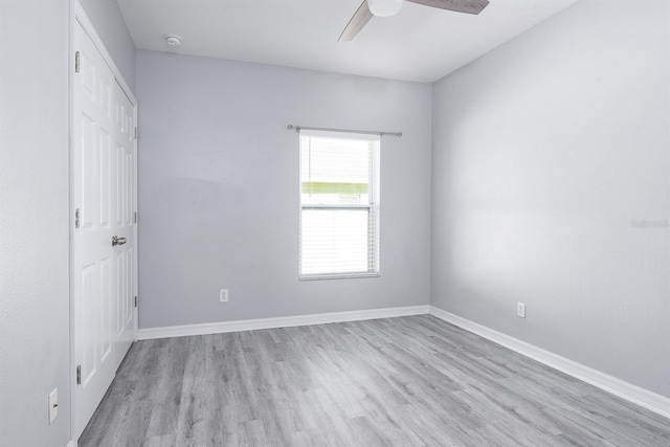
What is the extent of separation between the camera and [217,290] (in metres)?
3.66

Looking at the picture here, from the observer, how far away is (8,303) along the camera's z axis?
1.20 m

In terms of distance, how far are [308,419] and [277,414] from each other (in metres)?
0.18

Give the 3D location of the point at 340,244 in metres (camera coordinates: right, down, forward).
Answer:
(0.06, 0.22, 4.12)

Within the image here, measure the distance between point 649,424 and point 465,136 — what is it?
266 cm

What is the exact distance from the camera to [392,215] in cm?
424

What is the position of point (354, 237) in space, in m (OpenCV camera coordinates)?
(0.21, 0.15, 4.17)

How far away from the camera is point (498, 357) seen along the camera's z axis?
119 inches

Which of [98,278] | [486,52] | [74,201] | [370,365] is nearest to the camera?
[74,201]

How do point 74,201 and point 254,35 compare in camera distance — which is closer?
point 74,201

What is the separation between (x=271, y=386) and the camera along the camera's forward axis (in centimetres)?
250

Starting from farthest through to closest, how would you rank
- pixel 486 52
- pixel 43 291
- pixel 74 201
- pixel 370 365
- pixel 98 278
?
pixel 486 52 > pixel 370 365 > pixel 98 278 > pixel 74 201 > pixel 43 291

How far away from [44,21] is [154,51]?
2.20 meters

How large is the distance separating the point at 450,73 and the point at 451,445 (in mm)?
3482

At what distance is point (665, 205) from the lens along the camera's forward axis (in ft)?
7.21

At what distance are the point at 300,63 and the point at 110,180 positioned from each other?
2.14m

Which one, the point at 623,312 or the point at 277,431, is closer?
the point at 277,431

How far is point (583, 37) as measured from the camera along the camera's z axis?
8.67 feet

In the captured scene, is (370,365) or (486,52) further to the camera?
(486,52)

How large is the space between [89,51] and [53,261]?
116 cm

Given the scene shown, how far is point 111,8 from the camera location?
2.54m

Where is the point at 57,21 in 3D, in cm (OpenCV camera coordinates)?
(-114, -83, 158)

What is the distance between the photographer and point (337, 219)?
4.10m
